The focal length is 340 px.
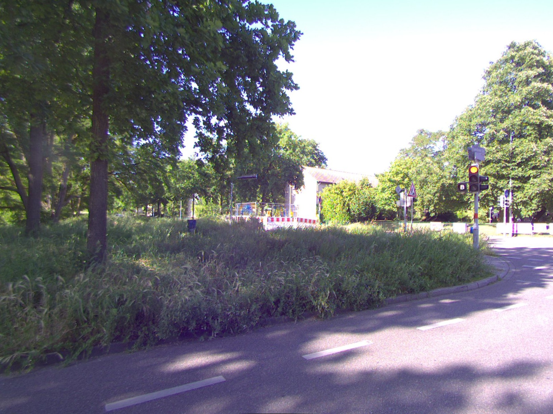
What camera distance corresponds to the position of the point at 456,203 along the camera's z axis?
109 feet

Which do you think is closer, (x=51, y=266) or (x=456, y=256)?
(x=51, y=266)

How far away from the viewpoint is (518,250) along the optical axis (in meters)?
14.7

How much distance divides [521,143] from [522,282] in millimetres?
24758

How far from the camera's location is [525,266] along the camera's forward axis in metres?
10.3

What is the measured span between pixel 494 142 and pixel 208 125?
29.9 metres

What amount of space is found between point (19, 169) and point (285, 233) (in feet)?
71.1

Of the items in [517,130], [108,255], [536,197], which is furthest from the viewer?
[517,130]

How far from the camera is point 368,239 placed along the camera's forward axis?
28.7 feet

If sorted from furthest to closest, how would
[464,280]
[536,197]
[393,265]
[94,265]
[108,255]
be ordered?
[536,197], [464,280], [108,255], [393,265], [94,265]

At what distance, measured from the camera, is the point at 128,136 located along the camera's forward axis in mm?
7761

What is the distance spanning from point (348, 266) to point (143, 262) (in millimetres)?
3704

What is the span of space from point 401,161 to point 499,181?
1974 cm

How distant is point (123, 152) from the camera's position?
102 feet

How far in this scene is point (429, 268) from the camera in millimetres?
7332

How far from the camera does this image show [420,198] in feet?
123

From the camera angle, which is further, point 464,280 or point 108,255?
point 464,280

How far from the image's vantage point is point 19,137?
1678cm

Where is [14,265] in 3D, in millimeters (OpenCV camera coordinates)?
(-3665, 791, 4772)

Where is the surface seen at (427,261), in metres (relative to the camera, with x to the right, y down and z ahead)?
(3.31, 1.16, 7.44)

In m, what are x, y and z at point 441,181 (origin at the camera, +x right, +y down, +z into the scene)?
(16.06, -2.34, 33.03)

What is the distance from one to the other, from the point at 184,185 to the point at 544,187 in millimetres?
33556
